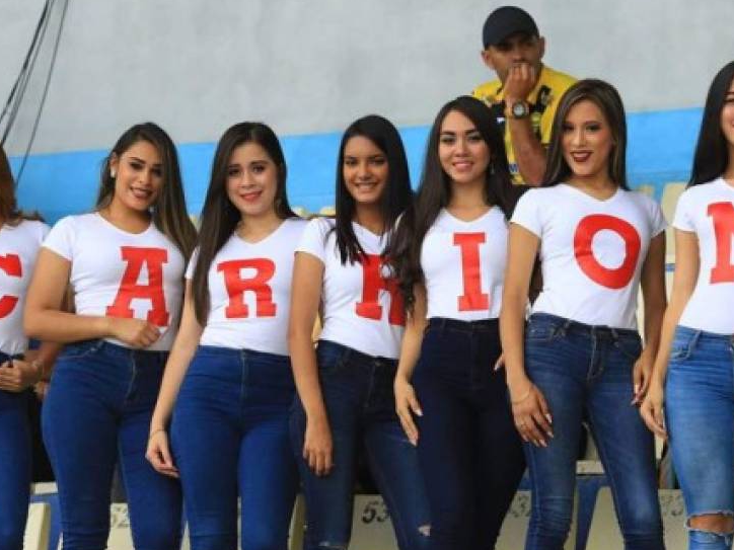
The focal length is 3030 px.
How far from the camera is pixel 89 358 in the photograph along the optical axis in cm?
776

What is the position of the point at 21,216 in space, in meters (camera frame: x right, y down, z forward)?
(-0.96, -0.16, 8.44)

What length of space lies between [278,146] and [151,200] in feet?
1.22

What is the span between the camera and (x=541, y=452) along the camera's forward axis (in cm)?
694

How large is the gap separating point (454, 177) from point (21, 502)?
139 centimetres

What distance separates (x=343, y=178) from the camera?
7.81 m

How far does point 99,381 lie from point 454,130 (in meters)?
1.12

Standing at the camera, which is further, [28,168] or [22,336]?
[28,168]

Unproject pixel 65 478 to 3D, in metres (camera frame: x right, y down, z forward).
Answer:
(-0.76, 0.51, 7.63)

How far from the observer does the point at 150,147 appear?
8170mm

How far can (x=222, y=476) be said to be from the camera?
294 inches

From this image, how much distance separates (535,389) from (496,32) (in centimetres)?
249

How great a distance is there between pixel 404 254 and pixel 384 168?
1.11ft

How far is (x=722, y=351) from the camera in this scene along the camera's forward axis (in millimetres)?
6696

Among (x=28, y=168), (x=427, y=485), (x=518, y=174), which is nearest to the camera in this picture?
(x=427, y=485)

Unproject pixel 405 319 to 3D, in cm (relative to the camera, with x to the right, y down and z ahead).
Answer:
(10, 11, 760)

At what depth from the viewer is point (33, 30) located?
1352cm

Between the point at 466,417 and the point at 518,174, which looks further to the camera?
the point at 518,174

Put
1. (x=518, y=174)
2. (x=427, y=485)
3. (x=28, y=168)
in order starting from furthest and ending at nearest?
(x=28, y=168), (x=518, y=174), (x=427, y=485)

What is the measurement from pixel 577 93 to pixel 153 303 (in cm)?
131

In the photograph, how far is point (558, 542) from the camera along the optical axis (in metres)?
6.89

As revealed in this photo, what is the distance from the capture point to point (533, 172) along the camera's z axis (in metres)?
8.67
